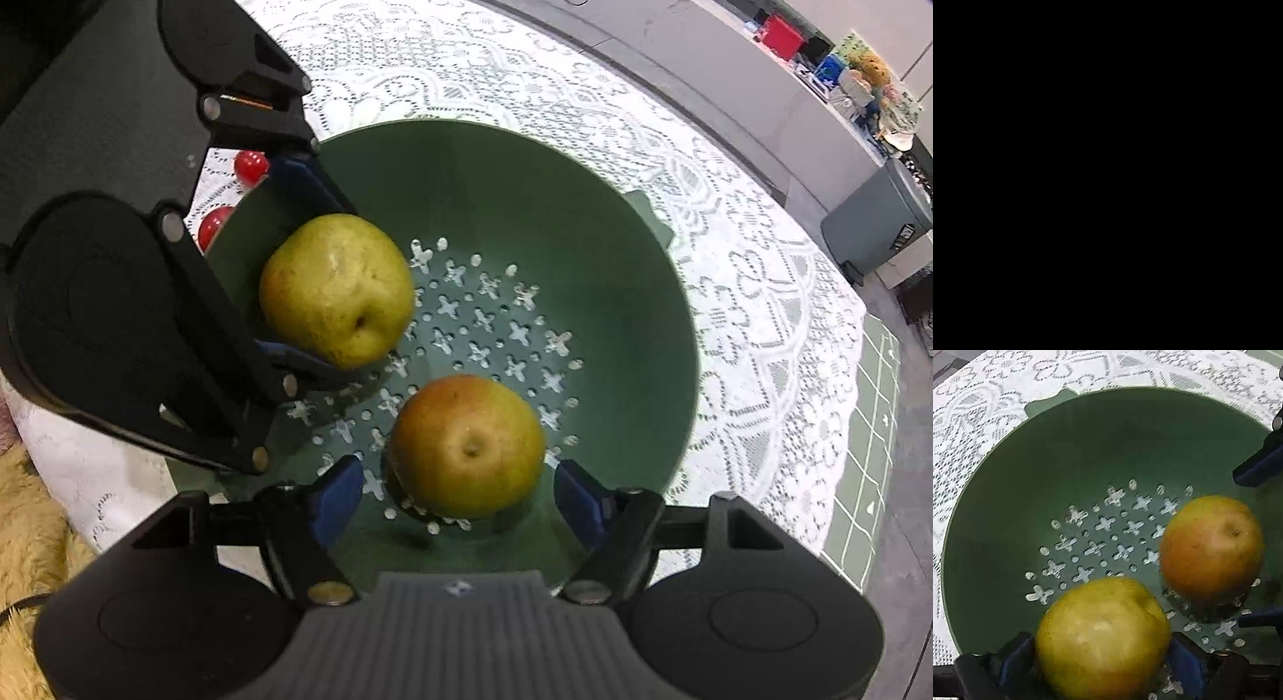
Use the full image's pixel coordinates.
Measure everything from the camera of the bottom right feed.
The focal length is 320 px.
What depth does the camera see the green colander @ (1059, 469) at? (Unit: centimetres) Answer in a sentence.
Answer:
The z-distance from the camera to the green colander @ (1059, 469) is 20.9 centimeters.
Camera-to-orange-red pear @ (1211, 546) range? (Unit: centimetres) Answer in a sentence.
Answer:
Along the camera's viewing axis, the orange-red pear @ (1211, 546) is 15.1 centimeters out.
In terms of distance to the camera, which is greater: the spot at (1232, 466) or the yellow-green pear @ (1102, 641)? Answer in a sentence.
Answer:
Of the spot at (1232, 466) and the yellow-green pear @ (1102, 641), the one with the larger depth is the spot at (1232, 466).
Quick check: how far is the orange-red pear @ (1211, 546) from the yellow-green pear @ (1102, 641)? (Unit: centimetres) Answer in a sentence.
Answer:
The actual distance between the orange-red pear @ (1211, 546) and the yellow-green pear @ (1102, 641) is close to 7.2 centimeters.
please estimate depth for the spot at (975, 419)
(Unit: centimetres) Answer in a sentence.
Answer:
Looking through the camera, the spot at (975, 419) is about 31.4 centimeters away.
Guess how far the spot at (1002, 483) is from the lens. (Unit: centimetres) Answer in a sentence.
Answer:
Measured from the camera, the spot at (1002, 483) is 18.1 centimeters away.
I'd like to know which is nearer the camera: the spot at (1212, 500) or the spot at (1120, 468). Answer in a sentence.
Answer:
Of the spot at (1212, 500) and the spot at (1120, 468), the shallower in depth is the spot at (1212, 500).
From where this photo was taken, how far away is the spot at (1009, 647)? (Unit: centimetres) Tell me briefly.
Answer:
The spot at (1009, 647) sits 11.8 centimeters from the camera.
